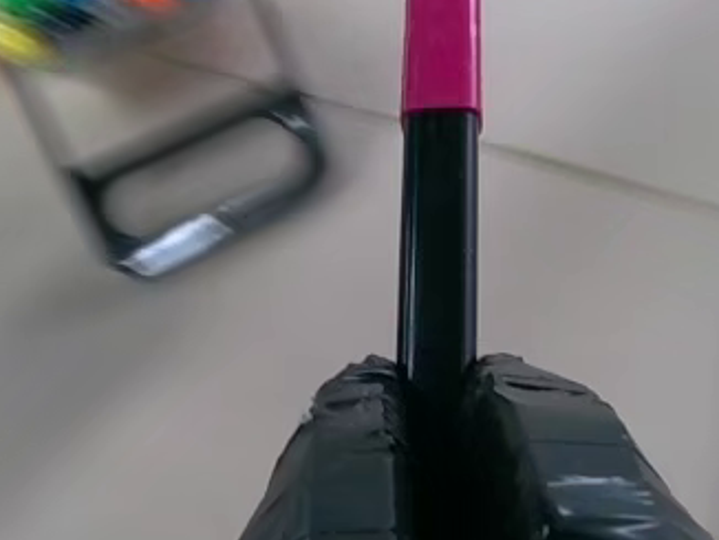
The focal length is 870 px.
| further back: point 219,318 or point 451,225 | Point 219,318. |
| distance camera to point 197,265 | 26.4 centimetres. |
| point 283,530 distance from viewpoint | 6.4 centimetres. |
| farthest of point 431,256 and point 122,170 | Point 122,170. |
| depth of point 442,234 | 10.1 centimetres. |
| Distance (point 431,256, point 451,225) | 0.4 centimetres. |
| line length point 283,530 to point 122,170 | 20.8 centimetres. |
